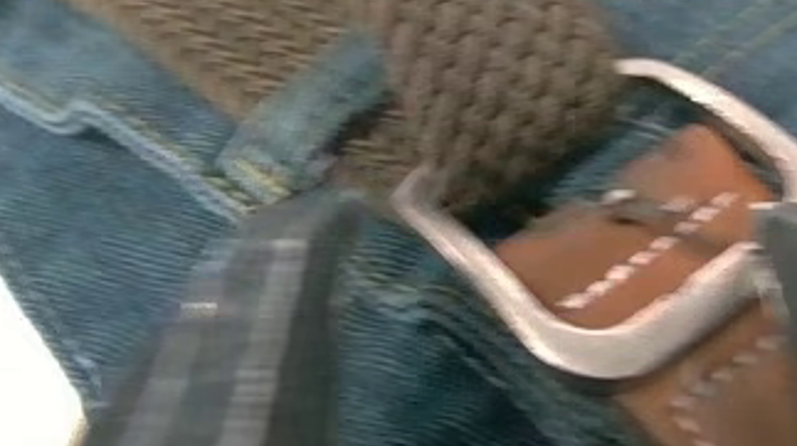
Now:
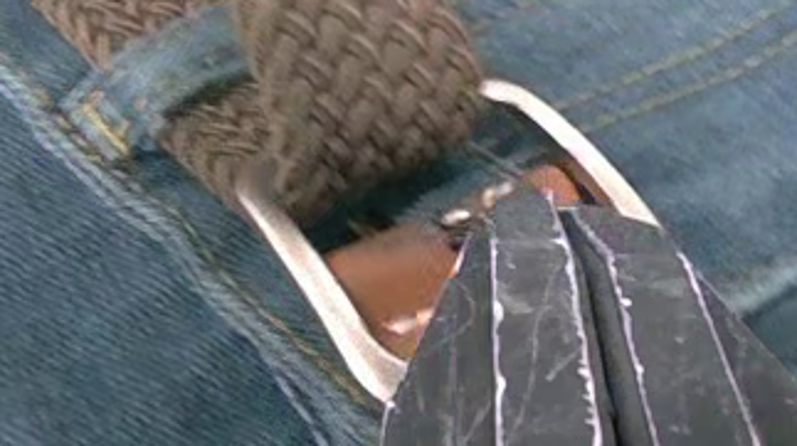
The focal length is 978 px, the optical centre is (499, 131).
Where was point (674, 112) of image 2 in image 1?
out of view
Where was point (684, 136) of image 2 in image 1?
out of view
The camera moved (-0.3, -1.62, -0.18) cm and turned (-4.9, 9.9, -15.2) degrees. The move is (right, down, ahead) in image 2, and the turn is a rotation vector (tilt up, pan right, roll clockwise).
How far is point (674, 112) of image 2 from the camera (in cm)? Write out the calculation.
In image 1: out of view, so can't triangulate
Estimated depth ≈ 15.0 cm
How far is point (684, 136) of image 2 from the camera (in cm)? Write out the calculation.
In image 1: out of view, so can't triangulate
Estimated depth ≈ 14.7 cm
